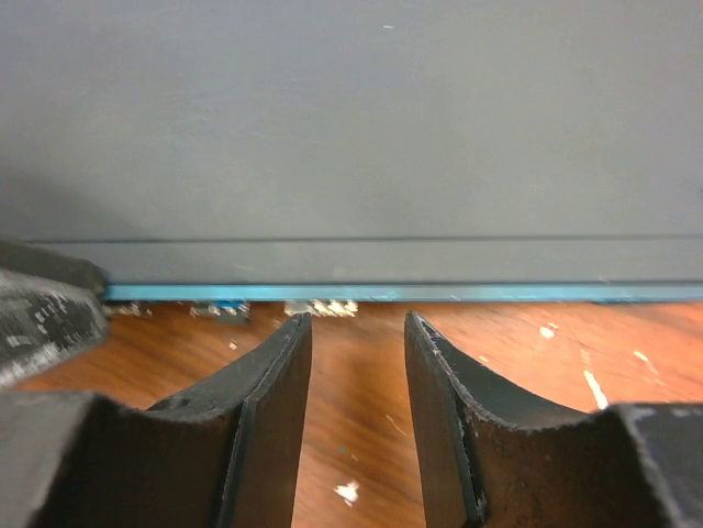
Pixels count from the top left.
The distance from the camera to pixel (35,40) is 169 mm.
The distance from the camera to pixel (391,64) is 158 mm.
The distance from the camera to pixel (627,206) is 145 mm.
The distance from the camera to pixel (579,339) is 181 mm.
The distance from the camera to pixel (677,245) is 142 mm.
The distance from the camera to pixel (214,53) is 163 mm.
